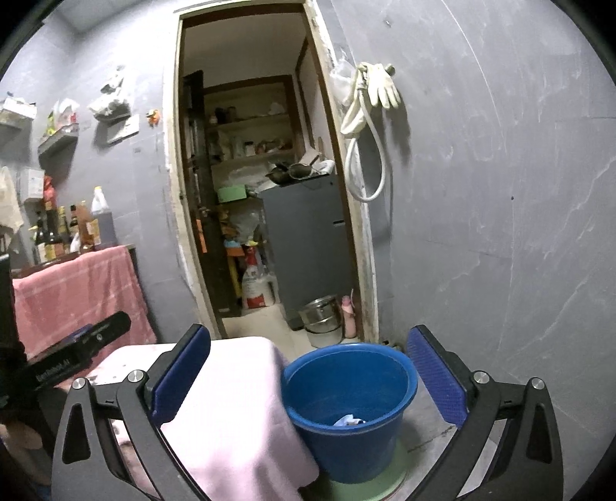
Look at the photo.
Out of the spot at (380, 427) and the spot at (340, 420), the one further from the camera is the spot at (340, 420).
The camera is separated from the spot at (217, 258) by 1.64 metres.
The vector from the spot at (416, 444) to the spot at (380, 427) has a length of 0.47 metres.
